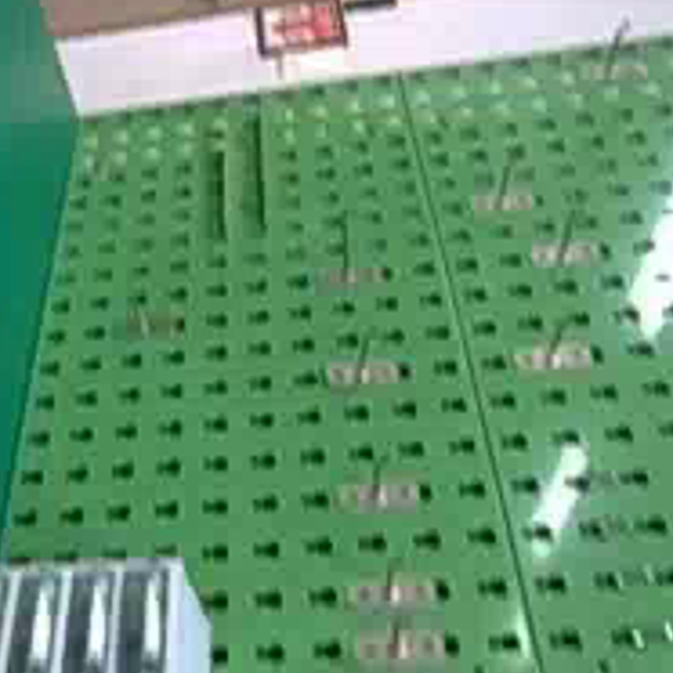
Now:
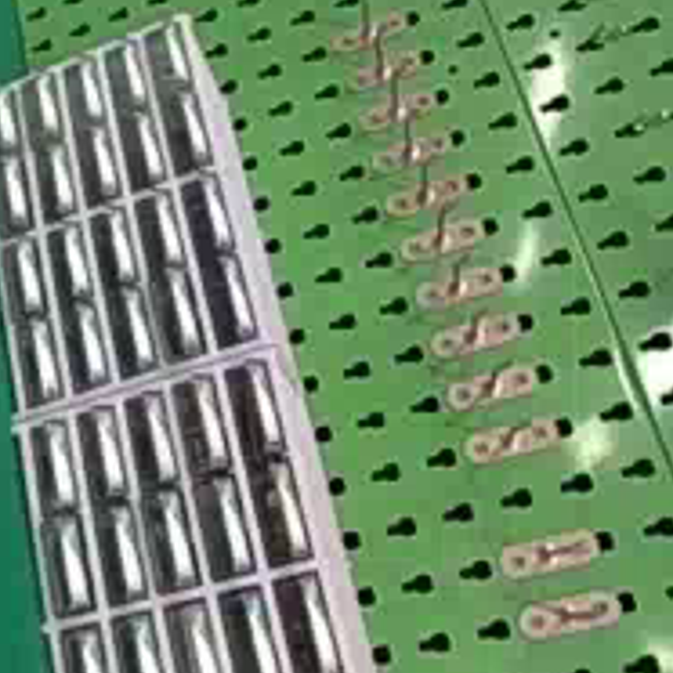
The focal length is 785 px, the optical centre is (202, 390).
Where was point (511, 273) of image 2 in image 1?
out of view
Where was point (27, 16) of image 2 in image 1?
[28, 437]
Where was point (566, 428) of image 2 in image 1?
out of view
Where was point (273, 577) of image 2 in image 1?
out of view
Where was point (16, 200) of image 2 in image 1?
out of view
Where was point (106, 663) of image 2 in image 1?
out of view
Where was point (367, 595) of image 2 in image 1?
out of view
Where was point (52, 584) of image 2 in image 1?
out of view
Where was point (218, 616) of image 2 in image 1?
out of view
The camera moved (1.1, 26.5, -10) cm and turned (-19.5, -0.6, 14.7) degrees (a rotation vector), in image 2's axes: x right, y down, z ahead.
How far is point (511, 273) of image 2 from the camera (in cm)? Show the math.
Match in image 1: out of view, so can't triangulate
Depth ≈ 71.6 cm
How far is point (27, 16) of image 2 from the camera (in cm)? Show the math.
Match in image 1: (28, 437)
Lens distortion: small
Without the rotation = (28, 437) rotated by (19.5, 0.6, -14.7) degrees = (15, 211)
Shift in y = 211 - 16 = 195 px
Pixels from centre = 211 - 390 = -179 px
Depth = (focal length * move down - pixels from centre * move ahead) / shift = (785 * 26.5 - (-179) * (-10)) / 195 = (20802.5 - 1790) / 195 = 19012.5 / 195 = 97.5 cm
